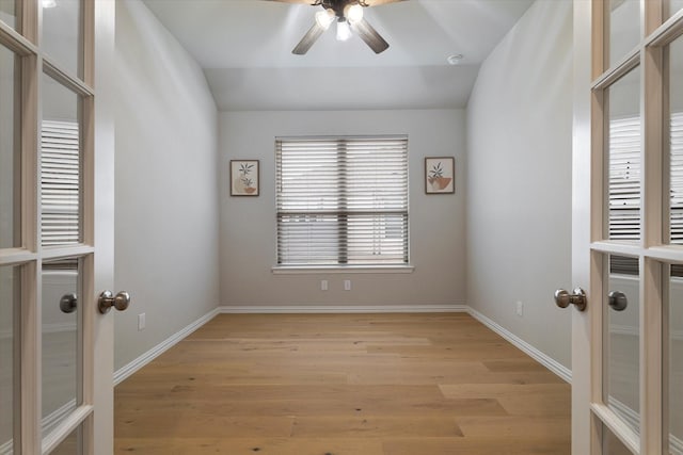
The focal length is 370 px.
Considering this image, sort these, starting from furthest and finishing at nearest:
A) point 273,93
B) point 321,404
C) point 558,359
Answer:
point 273,93, point 558,359, point 321,404

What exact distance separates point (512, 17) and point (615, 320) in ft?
9.89

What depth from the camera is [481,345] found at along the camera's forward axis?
308 cm

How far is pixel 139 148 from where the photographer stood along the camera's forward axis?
2654 mm

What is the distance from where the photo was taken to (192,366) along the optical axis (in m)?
2.67

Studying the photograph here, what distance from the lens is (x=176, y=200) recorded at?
3.25 metres

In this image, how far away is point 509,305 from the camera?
323cm

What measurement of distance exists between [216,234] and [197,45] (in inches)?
77.6

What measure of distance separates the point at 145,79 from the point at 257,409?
2.44 metres

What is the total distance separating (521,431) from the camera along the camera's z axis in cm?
178

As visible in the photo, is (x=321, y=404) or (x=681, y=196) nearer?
(x=681, y=196)

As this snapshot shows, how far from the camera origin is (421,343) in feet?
10.4

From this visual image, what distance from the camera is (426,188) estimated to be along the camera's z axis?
435cm

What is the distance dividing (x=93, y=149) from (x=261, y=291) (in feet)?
12.0

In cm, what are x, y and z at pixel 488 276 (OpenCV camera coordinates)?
(147, 49, 371)

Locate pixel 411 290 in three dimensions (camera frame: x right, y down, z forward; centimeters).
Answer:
(82, 74, 436)

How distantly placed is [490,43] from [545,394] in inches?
117

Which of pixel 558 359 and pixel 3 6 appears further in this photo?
pixel 558 359

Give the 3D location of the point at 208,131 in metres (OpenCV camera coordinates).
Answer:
(-1.45, -1.05, 4.05)

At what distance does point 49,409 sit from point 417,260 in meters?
3.93

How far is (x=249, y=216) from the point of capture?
4383 mm

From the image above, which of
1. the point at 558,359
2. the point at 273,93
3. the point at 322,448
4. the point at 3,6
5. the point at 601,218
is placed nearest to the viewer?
the point at 3,6

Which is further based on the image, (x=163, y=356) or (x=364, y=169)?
(x=364, y=169)
